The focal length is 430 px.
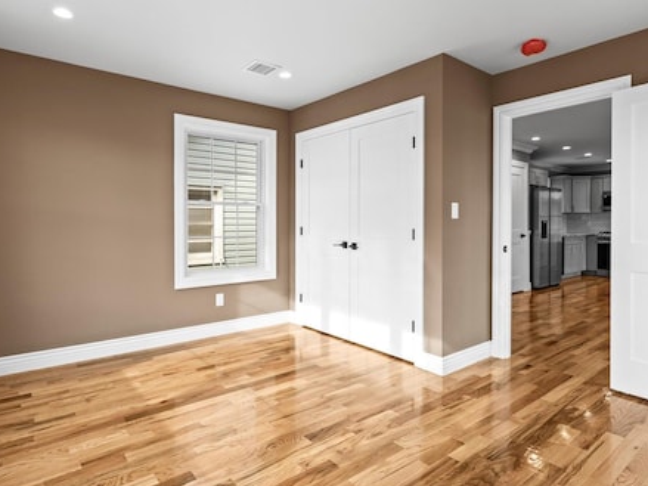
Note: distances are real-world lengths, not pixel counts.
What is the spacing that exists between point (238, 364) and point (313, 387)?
79cm

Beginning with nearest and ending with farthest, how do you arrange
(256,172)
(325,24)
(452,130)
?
(325,24) < (452,130) < (256,172)

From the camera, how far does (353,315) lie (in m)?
4.18

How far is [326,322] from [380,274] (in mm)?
949

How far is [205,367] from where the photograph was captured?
3499mm

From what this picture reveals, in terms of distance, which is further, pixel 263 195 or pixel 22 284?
pixel 263 195

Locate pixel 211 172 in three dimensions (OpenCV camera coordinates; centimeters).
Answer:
(-116, -73, 444)

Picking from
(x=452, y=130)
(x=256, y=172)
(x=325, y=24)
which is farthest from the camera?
(x=256, y=172)

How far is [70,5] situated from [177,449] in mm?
2619

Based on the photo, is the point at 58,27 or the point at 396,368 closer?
the point at 58,27

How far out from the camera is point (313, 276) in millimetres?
4655

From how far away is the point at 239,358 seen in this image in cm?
371

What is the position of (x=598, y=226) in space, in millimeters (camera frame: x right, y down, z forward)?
(5959, -363, 9429)

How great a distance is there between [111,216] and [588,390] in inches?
154

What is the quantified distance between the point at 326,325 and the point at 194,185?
6.43 ft

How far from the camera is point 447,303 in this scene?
338 centimetres

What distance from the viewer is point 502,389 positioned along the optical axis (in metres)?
3.05

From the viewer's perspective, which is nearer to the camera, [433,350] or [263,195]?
[433,350]

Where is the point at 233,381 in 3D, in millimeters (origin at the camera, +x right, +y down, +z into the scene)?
(-654, 1000, 3180)

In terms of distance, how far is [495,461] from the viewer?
2144 mm

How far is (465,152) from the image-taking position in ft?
11.4

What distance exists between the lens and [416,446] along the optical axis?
228 cm

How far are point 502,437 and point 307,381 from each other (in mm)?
1357
